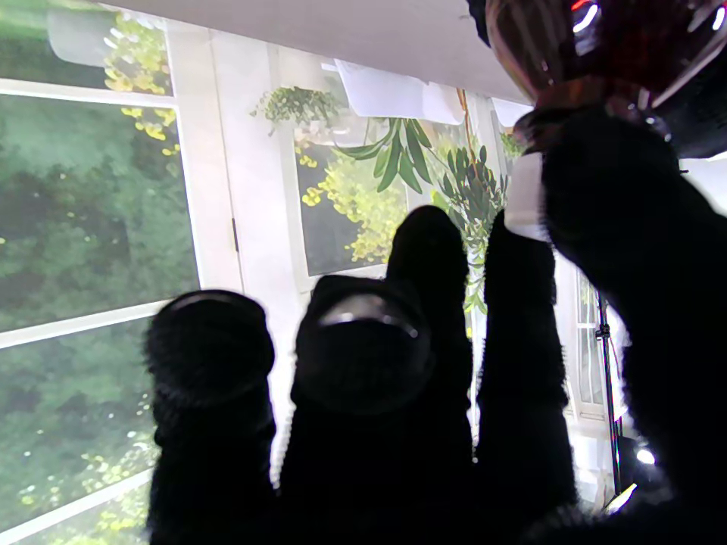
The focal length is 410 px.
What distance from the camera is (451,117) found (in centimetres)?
75.1

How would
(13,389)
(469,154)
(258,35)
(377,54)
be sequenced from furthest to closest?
(469,154), (377,54), (258,35), (13,389)

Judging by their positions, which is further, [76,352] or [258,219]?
[258,219]

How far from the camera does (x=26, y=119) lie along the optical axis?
36.4 centimetres

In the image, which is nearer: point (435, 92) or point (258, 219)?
point (258, 219)

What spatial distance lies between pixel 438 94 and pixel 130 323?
58.7 cm

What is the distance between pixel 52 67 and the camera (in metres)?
0.374

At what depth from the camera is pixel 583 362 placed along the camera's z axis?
1.167 metres

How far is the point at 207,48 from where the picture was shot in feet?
1.498

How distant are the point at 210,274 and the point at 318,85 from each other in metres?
0.281

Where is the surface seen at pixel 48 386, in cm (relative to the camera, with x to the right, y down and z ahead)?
(-28.0, 10.2, 38.4)

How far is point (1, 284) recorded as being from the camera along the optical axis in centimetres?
35.9

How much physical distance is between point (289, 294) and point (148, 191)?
203mm

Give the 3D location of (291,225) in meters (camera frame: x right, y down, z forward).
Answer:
(-0.092, -0.061, 0.542)

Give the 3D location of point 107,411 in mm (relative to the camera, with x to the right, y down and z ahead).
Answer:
(-248, 135, 416)

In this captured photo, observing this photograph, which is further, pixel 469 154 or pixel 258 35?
pixel 469 154

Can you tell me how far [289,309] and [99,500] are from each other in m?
0.273

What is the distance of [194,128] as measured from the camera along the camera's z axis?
45.6 cm

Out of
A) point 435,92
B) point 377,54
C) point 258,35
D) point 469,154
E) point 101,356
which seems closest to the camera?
point 101,356

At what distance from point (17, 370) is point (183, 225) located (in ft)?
0.626

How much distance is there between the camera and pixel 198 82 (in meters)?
0.455

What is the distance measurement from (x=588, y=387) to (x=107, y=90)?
131.3 centimetres

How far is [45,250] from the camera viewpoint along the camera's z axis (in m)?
0.378
